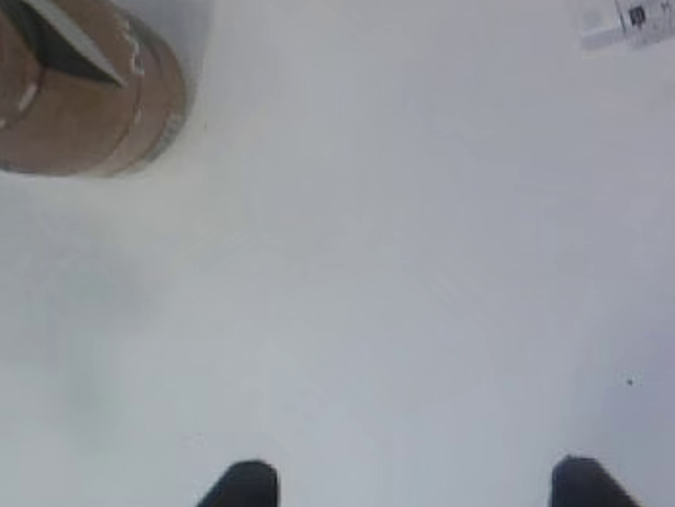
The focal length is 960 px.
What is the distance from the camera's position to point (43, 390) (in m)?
0.36

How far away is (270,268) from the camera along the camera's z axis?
1.140 feet

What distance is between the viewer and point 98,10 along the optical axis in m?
0.27

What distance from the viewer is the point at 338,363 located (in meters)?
0.35

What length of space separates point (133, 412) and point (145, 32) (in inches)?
5.36

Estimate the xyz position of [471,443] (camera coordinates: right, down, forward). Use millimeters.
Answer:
(49, 69, 345)

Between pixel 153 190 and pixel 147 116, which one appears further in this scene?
pixel 153 190

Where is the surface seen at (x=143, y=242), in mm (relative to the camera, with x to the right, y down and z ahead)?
(-70, -4, 351)

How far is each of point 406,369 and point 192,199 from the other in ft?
0.32

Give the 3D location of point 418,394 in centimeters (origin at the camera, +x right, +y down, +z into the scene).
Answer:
(2.9, 5.1, 34.5)

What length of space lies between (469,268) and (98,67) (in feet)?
0.48

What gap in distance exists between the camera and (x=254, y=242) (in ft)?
1.14

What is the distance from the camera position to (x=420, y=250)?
0.34 meters

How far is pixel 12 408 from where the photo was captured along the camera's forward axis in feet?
1.18

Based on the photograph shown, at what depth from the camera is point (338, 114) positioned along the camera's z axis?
34.2 centimetres

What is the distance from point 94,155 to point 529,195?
14.8 cm

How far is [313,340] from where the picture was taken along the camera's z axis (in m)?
0.35

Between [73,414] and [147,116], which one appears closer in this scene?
[147,116]

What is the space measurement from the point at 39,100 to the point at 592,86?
186 mm

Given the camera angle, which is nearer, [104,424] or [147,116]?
[147,116]

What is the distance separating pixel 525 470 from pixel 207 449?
0.382ft
